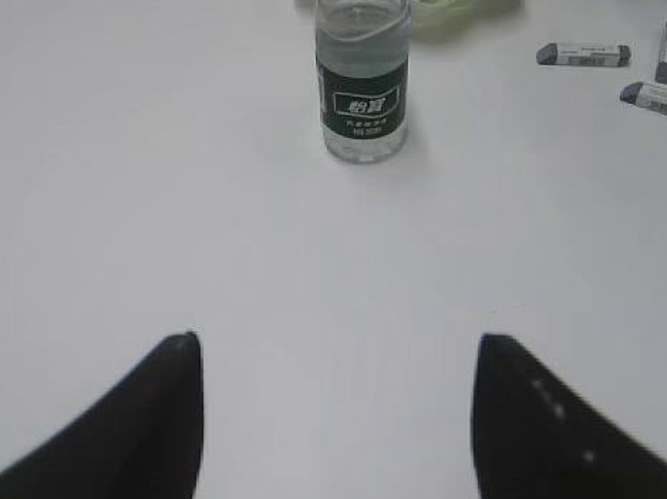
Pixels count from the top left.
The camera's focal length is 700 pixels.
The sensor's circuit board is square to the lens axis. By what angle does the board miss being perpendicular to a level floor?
Approx. 53 deg

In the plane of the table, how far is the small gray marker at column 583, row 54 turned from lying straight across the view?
Approx. 7 deg

